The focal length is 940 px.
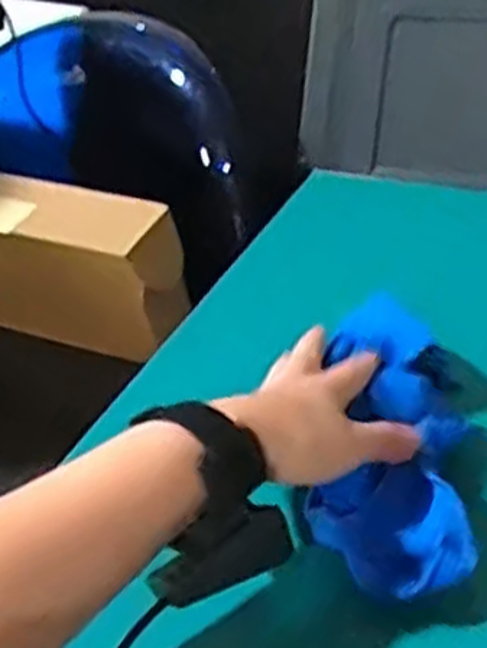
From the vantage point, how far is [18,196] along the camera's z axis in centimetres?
89.3

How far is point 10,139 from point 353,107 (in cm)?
60.0

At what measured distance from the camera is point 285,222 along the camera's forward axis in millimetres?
804

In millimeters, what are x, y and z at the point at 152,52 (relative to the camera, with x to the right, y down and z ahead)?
(-107, -314, 1135)

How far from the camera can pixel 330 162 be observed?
116.9cm

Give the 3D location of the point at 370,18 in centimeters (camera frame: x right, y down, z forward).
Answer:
(14.3, -34.5, 112.9)

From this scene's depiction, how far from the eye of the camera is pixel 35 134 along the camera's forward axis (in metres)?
1.540

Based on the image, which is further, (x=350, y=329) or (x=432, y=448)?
(x=350, y=329)

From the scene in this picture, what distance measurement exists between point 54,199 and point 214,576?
0.524 m

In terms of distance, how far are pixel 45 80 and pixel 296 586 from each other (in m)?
1.179

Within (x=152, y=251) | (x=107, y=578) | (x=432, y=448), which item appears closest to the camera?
(x=107, y=578)

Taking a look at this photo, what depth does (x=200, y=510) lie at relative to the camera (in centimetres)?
43.1

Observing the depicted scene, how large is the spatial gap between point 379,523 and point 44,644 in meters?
0.199

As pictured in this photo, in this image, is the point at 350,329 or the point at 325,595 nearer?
the point at 325,595

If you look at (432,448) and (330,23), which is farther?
(330,23)

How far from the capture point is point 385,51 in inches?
44.38

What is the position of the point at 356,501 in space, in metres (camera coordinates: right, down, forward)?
(0.061, 0.096, 0.506)

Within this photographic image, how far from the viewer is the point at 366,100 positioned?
114.1 centimetres

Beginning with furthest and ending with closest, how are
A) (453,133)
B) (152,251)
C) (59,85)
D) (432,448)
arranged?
(59,85) > (453,133) > (152,251) > (432,448)

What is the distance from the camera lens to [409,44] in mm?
1116

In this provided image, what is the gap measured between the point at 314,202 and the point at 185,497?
45.5 centimetres

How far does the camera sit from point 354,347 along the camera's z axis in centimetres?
58.8

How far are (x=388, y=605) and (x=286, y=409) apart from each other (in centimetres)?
11.1
